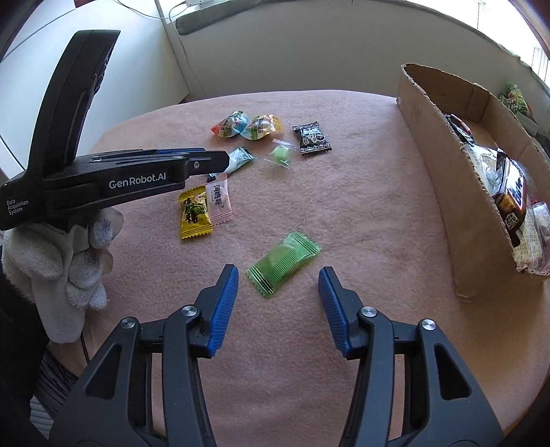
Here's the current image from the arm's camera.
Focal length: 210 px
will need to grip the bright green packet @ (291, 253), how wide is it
Approx. 21 millimeters
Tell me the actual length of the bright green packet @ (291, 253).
Approx. 46 millimeters
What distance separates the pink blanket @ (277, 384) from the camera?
Approx. 93 millimeters
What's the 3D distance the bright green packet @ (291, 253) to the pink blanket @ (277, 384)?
Approx. 83 millimeters
